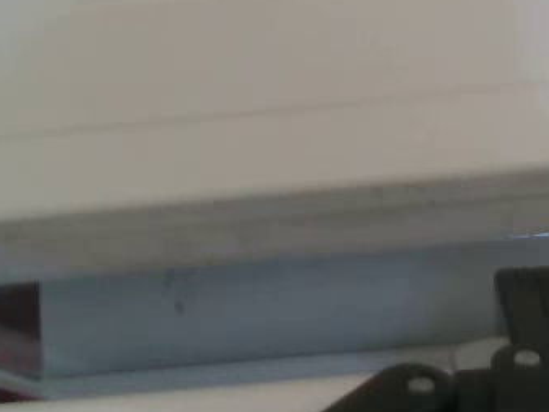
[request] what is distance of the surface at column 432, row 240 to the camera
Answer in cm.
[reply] 25.7 centimeters
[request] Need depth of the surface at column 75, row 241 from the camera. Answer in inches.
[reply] 9.9 inches
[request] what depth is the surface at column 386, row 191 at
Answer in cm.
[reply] 23.3 centimeters
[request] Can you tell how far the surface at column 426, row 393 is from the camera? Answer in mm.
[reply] 130 millimeters
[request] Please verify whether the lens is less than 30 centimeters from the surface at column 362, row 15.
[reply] Yep
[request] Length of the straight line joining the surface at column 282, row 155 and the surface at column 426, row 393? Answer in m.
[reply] 0.112 meters
